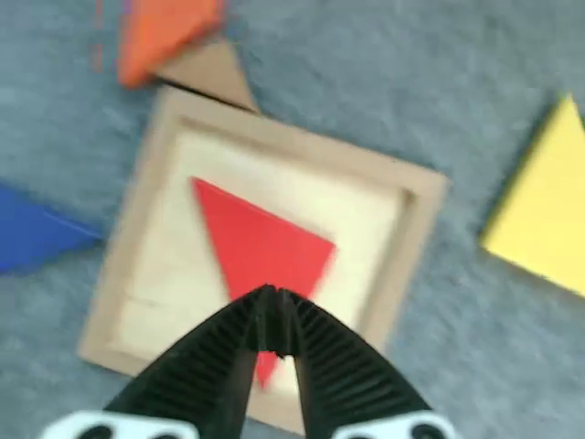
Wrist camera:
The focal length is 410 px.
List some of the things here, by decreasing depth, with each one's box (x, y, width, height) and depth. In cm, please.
1. blue triangle block: [0, 184, 101, 89], 17.7 cm
2. wooden tray: [80, 87, 368, 347], 17.4 cm
3. orange block: [118, 0, 105, 87], 17.0 cm
4. brown cardboard piece: [155, 36, 105, 76], 16.8 cm
5. yellow block: [481, 96, 104, 200], 16.3 cm

